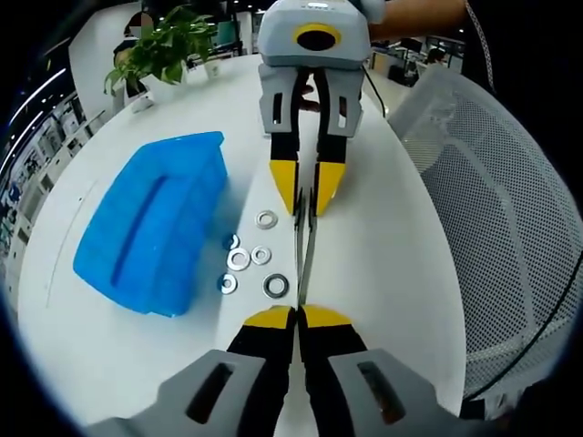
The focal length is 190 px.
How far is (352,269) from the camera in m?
0.14

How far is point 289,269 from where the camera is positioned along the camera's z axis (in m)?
0.14

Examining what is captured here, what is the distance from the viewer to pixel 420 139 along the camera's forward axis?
259mm

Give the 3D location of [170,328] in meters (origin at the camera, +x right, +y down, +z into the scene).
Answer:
(-0.096, 0.084, 0.108)

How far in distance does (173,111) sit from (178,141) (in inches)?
13.36

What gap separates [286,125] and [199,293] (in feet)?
0.48

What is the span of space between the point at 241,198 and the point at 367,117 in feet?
0.88

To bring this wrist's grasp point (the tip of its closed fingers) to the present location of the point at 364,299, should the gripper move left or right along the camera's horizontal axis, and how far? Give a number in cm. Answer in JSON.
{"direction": "right", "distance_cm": 4.7}

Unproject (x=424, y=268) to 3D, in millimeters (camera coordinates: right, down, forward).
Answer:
(113, 42, 137)

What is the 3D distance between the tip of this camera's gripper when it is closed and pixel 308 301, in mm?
12

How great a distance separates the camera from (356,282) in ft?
0.44

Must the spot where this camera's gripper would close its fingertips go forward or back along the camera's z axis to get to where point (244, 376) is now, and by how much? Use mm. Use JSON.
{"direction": "back", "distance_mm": 72}

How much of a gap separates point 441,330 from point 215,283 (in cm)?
18.7

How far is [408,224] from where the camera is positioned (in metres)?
0.16

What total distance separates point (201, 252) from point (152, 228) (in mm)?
71

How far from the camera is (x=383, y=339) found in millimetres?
107

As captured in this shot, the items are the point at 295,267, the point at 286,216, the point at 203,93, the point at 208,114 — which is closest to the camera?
the point at 295,267

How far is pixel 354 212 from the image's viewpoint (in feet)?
0.56

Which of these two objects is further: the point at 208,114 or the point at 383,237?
the point at 208,114

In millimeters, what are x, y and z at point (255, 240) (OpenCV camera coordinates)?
(-33, 17, 155)

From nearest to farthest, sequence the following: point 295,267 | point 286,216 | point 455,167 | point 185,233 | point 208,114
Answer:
point 185,233, point 295,267, point 286,216, point 455,167, point 208,114

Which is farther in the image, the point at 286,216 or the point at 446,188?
the point at 446,188

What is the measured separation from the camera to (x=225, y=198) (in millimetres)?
182

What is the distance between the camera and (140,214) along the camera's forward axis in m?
0.17

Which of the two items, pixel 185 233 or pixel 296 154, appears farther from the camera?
pixel 296 154

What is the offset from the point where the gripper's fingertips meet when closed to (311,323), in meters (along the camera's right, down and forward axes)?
(0.005, -0.006, -0.029)

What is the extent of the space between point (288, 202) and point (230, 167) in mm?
101
